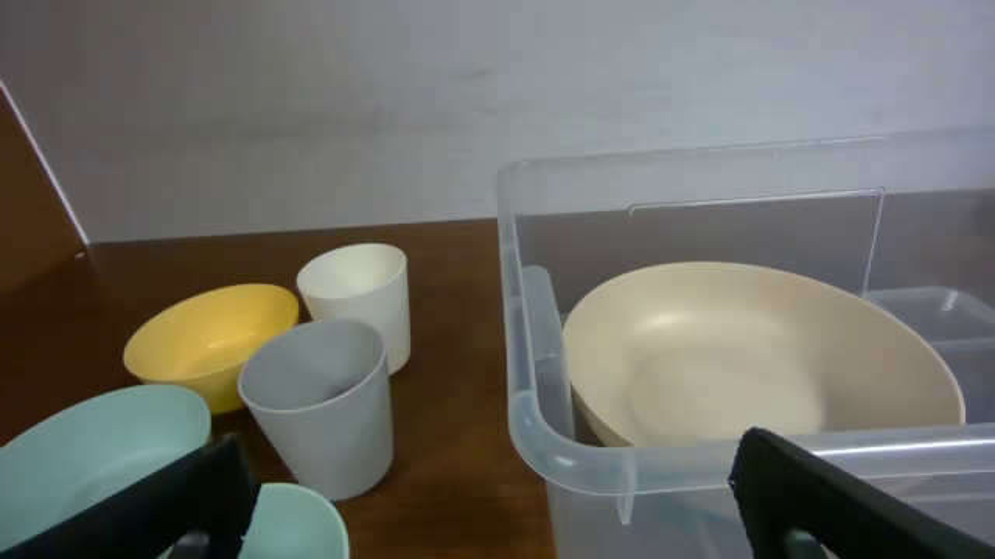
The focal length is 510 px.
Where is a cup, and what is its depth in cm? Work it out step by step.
Position in the image: (313, 379)
Edge pixels: (287, 333), (382, 475)
Size in the image = √((382 - 287)² + (475 - 333)²) = 171 px
Physical size ≈ 9.9 cm
Distance from the camera = focal length × physical size / size in the image = 510 × 9.9 / 171 = 29.5 cm
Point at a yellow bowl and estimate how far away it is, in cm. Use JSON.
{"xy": [188, 350], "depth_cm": 39.8}
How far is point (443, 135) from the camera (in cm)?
58.5
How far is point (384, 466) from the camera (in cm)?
29.8
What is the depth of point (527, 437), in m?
0.16
